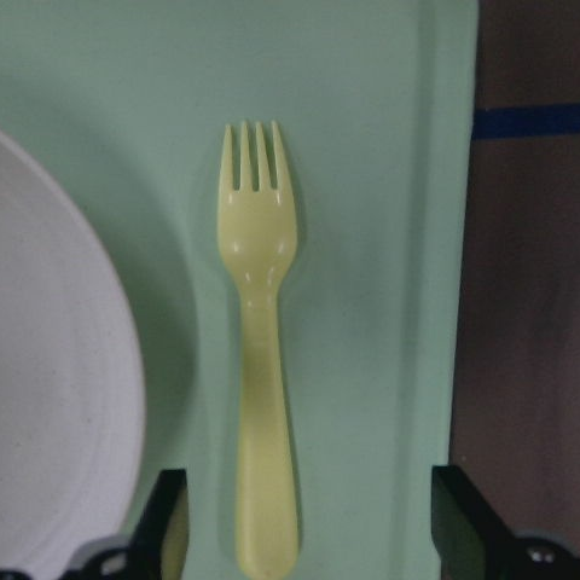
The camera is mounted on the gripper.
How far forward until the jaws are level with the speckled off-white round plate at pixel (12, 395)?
approx. 0.039 m
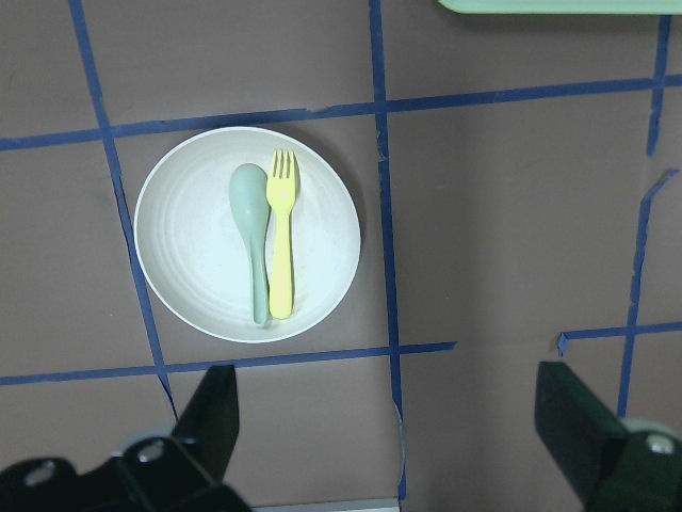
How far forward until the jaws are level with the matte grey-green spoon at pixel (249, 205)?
approx. 0.284 m
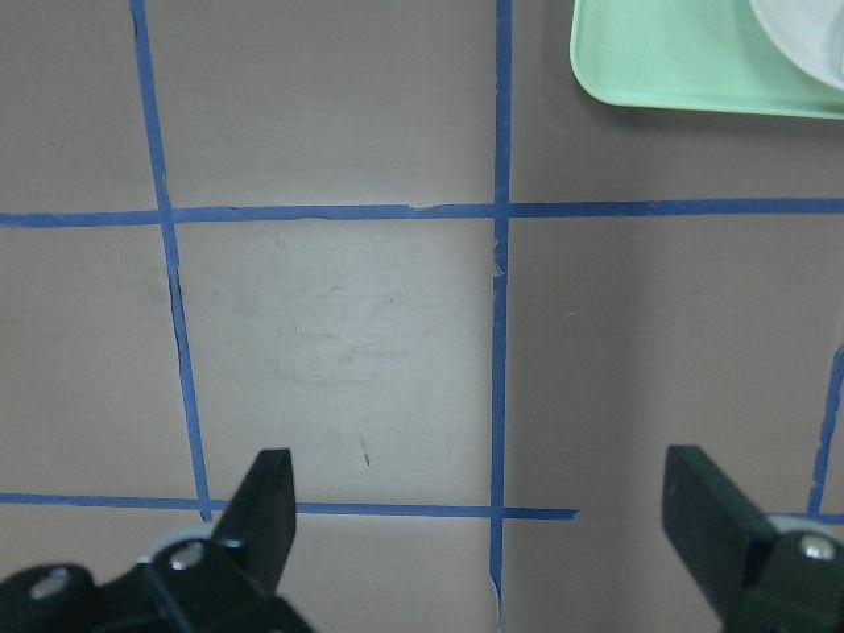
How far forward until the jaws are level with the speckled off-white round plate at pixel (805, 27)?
approx. 0.262 m
